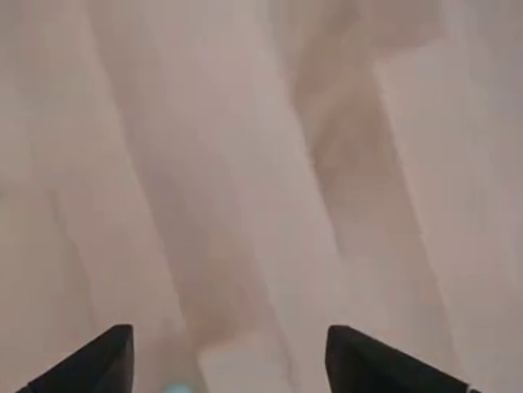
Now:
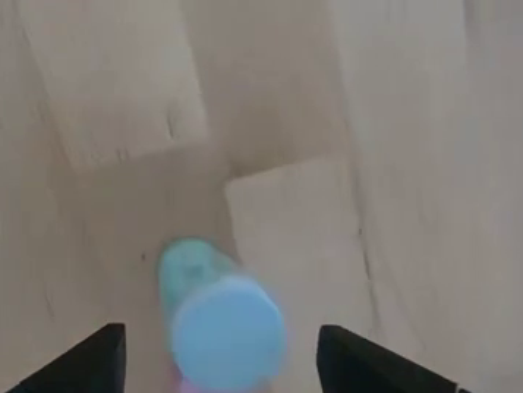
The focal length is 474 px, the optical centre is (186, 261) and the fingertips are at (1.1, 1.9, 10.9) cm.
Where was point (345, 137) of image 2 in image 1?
[268, 317]
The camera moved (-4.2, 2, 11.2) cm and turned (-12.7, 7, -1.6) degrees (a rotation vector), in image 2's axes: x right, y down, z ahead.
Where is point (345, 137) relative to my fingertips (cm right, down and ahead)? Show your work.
Same point in image 1: (268, 317)
Lens distortion: small
Corrected for the turn = (268, 317) rotated by (12.7, -7, 1.6) degrees = (209, 213)
Disparity in x = 209 - 345 = -136 px
Pixels from centre = 209 - 186 = 23 px
Depth = (focal length * move right - pixels from centre * move ahead) / disparity = (474 * (-4.2) - 23 * 11.2) / (-136) = (-1990.8 - 257.6) / (-136) = -2248.4 / (-136) = 16.5 cm
Right of the camera = (x - centre x) * depth / focal length = (345 - 186) * 16.5 / 474 = 5.5 cm
Down from the camera = (y - centre y) * depth / focal length = (137 - 261) * 16.5 / 474 = -4.3 cm
From the fingertips = (right, down, depth) - fingertips = (5.5, -4.3, 16.5) - (1.1, 1.9, 10.9) = (4.4, -6.2, 5.6) cm
Would closing now pinch that exact spot? no
